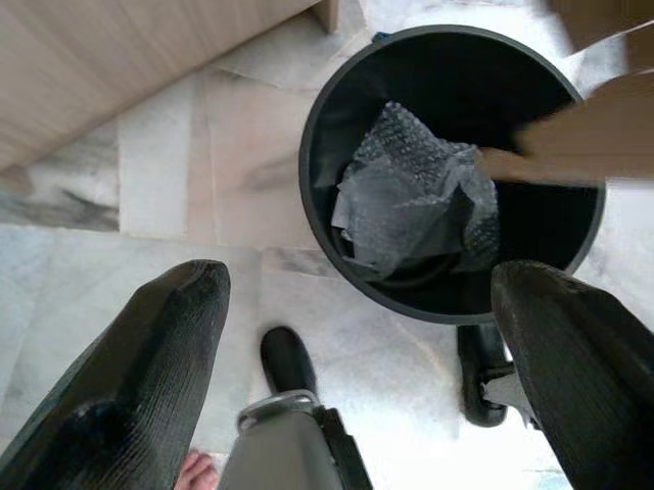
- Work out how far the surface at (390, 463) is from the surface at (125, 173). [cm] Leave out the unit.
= 60.7
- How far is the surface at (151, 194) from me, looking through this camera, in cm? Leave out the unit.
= 65.9
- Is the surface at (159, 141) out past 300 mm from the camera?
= Yes
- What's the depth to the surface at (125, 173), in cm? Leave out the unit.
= 66.1
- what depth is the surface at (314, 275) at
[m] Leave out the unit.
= 0.647
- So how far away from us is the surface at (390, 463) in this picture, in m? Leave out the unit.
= 0.616
